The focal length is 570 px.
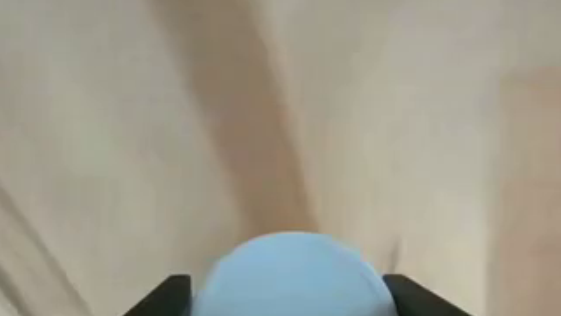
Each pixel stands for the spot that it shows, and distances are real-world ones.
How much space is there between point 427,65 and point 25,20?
0.082 meters

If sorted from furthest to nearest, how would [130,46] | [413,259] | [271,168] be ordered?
[413,259], [271,168], [130,46]

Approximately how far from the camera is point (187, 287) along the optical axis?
9.8 centimetres

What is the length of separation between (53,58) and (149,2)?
24 mm

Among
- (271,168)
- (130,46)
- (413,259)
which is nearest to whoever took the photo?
(130,46)

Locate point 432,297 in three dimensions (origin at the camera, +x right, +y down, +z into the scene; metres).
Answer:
(0.025, 0.023, 0.094)

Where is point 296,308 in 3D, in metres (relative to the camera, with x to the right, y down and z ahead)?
(0.003, 0.025, 0.093)

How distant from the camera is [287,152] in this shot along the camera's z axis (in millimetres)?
135

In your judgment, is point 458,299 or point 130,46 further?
point 458,299

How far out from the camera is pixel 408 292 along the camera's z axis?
0.096m

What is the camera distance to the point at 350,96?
0.414 feet

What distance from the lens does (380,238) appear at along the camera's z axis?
15.4 cm

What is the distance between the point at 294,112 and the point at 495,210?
61 mm

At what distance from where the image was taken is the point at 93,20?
4.42 inches

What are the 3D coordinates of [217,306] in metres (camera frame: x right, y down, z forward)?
(-0.010, 0.025, 0.092)

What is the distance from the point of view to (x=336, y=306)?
0.093 meters

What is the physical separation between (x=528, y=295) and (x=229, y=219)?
95mm

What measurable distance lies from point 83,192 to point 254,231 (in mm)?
45

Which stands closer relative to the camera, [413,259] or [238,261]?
[238,261]

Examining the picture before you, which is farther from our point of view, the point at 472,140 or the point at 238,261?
the point at 472,140

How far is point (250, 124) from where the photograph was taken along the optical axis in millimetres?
129

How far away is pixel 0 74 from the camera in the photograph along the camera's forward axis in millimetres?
118
